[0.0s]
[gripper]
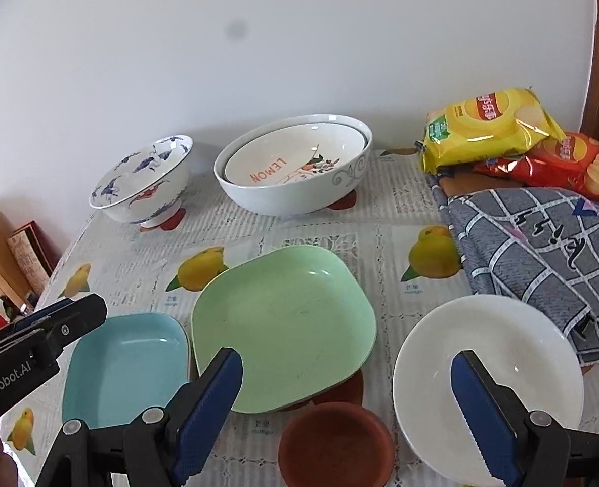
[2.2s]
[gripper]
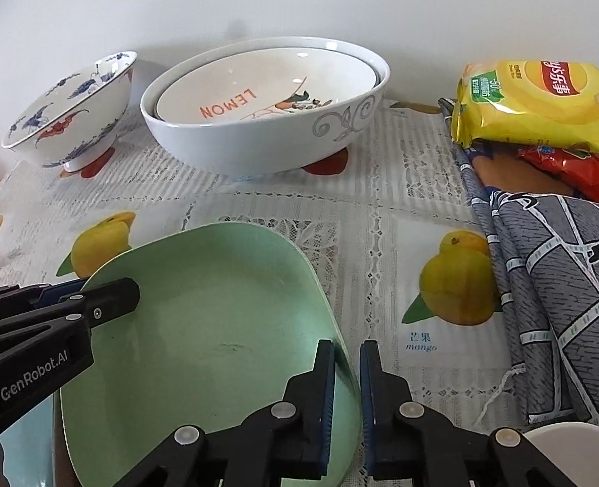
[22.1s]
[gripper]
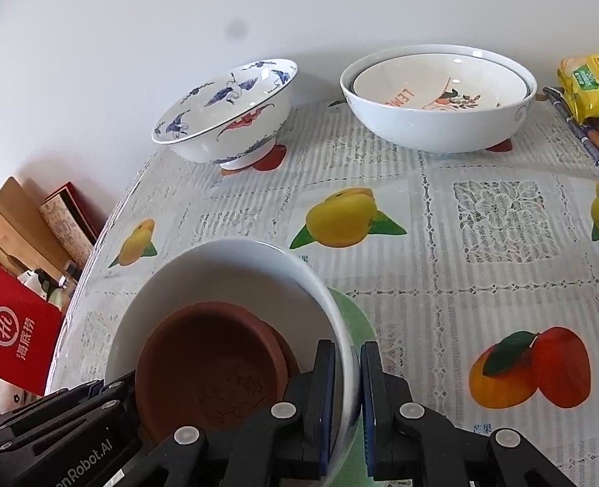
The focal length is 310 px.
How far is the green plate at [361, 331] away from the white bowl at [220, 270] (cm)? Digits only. 7.5
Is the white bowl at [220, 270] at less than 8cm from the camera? Nope.
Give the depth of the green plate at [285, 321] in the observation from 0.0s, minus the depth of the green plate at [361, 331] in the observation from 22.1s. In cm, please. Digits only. 12.2
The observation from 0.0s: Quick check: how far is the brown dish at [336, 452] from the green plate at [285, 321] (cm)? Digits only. 12.3
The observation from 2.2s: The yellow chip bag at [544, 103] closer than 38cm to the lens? Yep.
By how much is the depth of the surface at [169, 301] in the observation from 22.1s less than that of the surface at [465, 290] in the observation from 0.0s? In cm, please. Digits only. 10.1
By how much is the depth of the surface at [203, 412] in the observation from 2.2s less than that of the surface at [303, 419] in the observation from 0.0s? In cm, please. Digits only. 4.1
